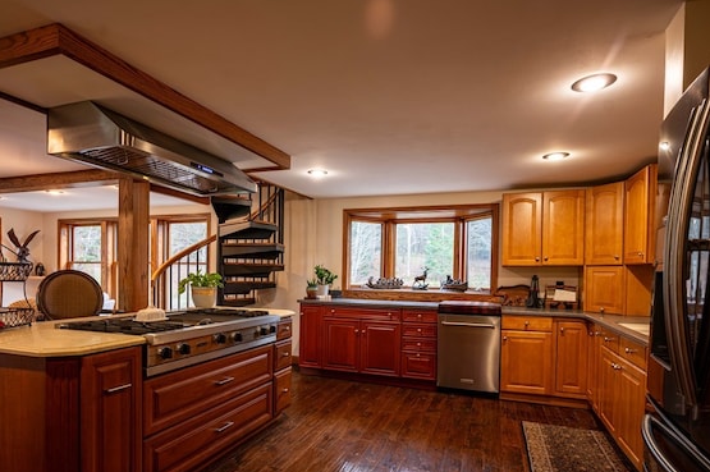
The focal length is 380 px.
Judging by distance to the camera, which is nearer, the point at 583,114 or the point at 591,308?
the point at 583,114

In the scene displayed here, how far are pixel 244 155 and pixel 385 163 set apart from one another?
122cm

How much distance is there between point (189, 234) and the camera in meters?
6.15

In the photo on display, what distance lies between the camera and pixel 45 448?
1540 millimetres

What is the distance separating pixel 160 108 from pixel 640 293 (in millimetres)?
4043

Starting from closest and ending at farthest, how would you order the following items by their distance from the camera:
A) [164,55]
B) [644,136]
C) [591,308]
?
[164,55] < [644,136] < [591,308]

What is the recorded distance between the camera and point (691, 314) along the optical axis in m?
0.93

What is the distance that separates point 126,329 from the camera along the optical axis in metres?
2.06

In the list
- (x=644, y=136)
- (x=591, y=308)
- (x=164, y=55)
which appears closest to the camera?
(x=164, y=55)

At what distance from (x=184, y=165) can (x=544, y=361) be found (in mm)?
3521

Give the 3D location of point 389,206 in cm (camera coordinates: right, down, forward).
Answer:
(44, -37, 490)

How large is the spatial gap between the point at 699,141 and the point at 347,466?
2.43 metres

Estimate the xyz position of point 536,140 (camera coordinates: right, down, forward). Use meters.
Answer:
(1.28, -0.67, 2.74)

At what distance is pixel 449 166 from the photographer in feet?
11.5

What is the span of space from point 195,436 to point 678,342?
2.30 meters

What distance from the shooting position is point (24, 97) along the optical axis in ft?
6.56

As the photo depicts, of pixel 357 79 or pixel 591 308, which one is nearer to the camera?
pixel 357 79

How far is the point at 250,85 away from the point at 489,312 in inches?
120

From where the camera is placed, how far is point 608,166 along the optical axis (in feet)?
11.4

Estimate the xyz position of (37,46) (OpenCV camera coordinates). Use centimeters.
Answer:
(-123, -73, 148)

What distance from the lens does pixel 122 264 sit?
3142 mm

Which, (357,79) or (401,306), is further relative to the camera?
(401,306)

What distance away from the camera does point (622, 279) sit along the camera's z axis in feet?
11.5
